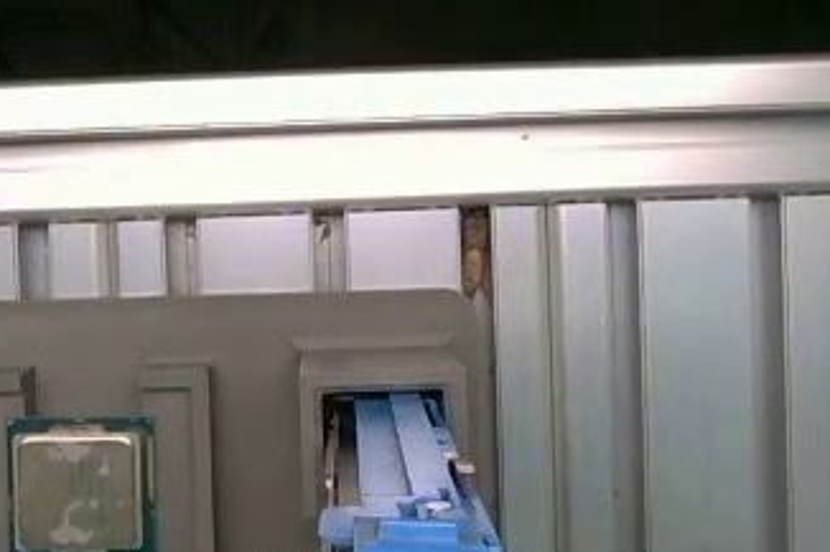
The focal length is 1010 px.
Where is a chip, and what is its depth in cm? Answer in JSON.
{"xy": [80, 489], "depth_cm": 25.2}
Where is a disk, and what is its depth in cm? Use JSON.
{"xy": [400, 459], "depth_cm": 18.7}
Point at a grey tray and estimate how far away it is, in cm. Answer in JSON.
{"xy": [227, 331], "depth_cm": 26.4}
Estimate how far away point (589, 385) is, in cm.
27.6
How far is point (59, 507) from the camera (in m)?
0.252
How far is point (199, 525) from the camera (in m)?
0.256
